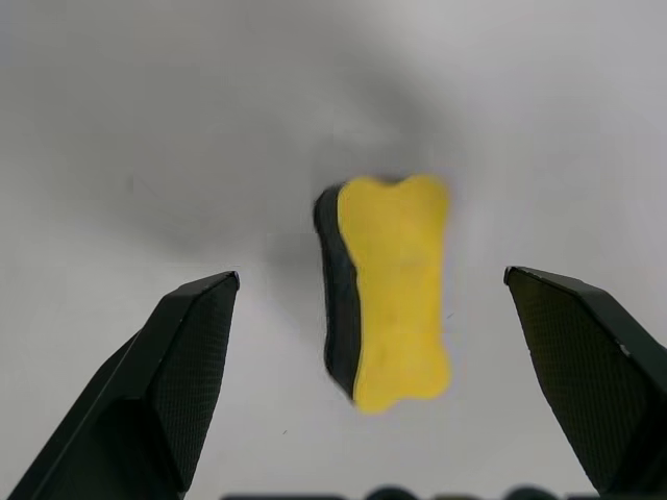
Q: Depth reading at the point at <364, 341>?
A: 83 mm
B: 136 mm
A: B
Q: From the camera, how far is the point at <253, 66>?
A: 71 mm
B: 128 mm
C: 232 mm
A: B
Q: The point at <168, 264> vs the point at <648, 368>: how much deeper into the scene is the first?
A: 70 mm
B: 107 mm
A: A
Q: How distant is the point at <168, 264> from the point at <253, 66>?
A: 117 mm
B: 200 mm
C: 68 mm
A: C
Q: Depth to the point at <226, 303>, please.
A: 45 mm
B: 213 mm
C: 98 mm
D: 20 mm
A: C
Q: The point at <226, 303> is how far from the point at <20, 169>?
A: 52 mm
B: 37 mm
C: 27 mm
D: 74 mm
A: D
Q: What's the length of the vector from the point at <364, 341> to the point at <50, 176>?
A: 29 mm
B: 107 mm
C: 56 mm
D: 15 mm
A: B
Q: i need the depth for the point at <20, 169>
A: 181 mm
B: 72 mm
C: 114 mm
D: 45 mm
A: C
